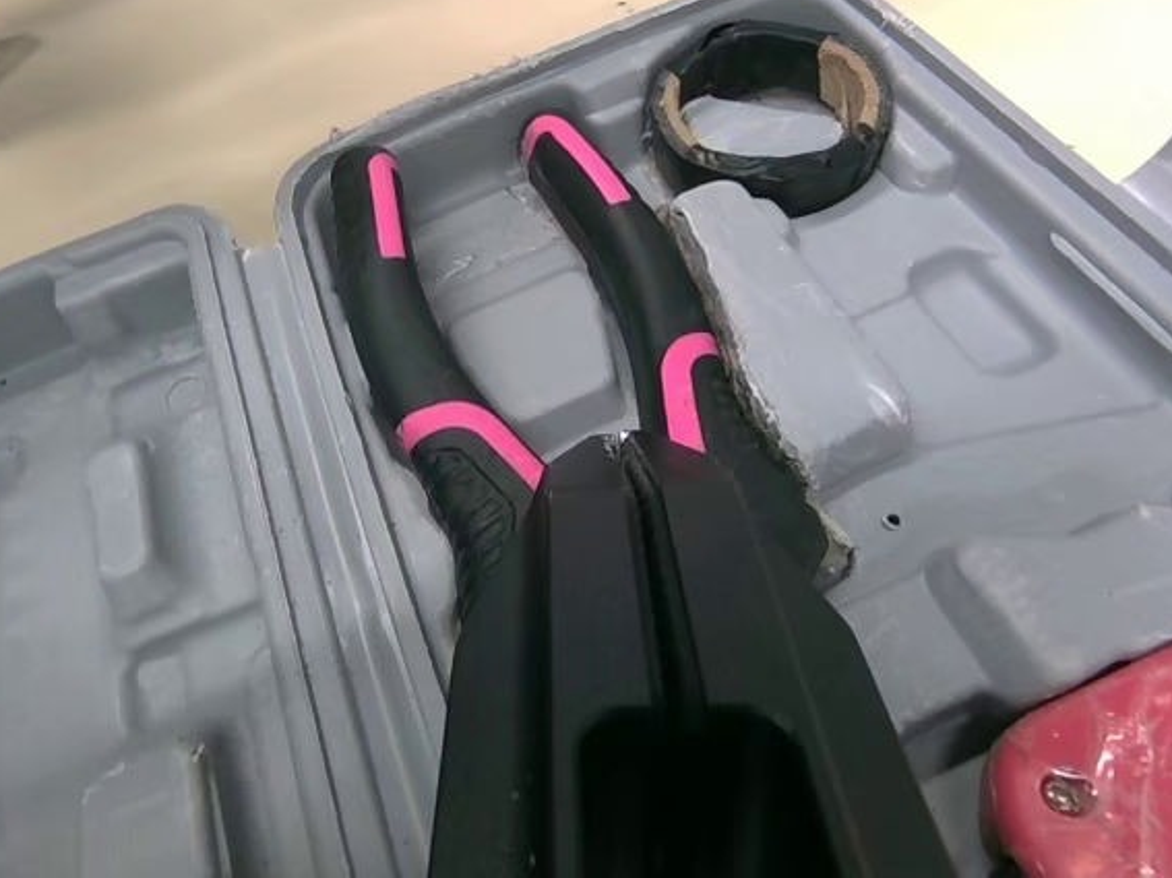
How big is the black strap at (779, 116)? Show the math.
Actual size ≈ 4.4 cm
Opposite edges: (653, 82), (882, 144)
Size in pixels = √((882 − 653)² + (144 − 82)²) = 237 px
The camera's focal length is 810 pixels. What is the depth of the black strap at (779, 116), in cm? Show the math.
Distance = focal length × actual size / size in pixels = 810 × 4.4 / 237 = 15.0 cm
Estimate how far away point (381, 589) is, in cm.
11.1
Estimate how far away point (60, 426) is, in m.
0.145
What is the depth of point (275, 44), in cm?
21.1
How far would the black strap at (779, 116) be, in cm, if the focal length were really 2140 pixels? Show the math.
Distance = focal length × actual size / size in pixels = 2140 × 4.4 / 237 = 39.7 cm
